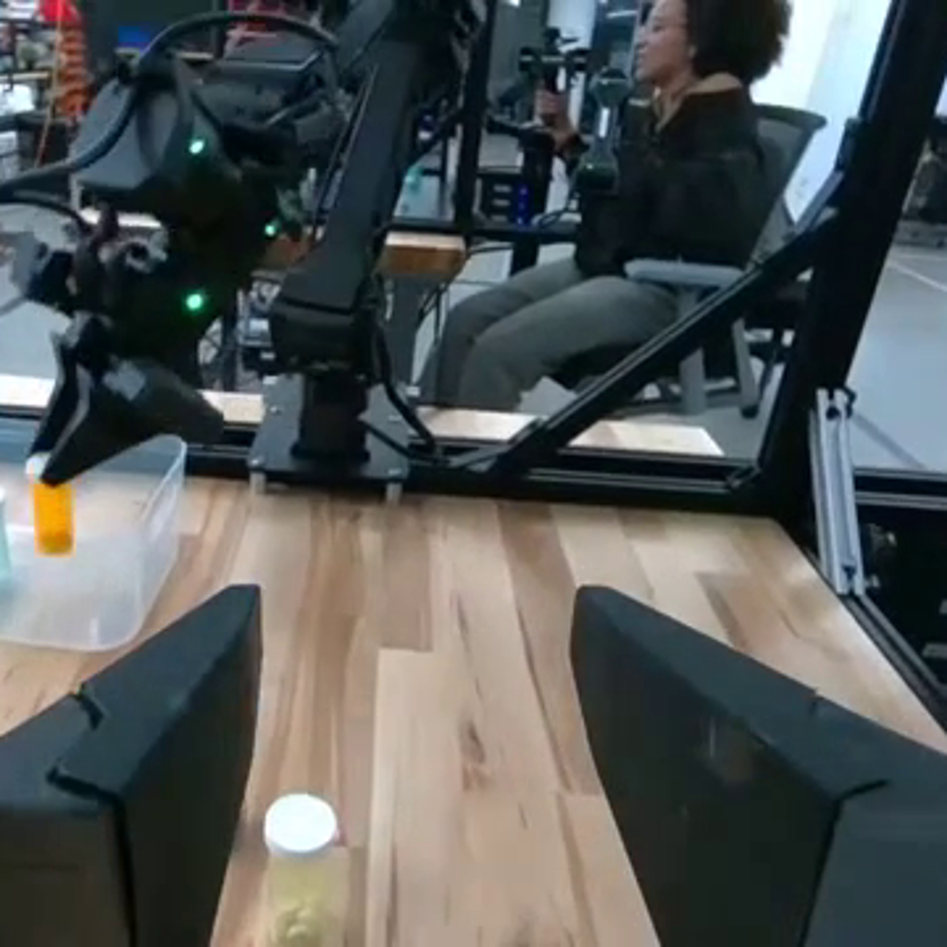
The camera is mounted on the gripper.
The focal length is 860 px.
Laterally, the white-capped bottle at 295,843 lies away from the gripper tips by 3.2 centimetres left.
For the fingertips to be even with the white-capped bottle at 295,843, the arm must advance 15.0 centimetres.
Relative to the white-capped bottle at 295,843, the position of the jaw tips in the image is higher.
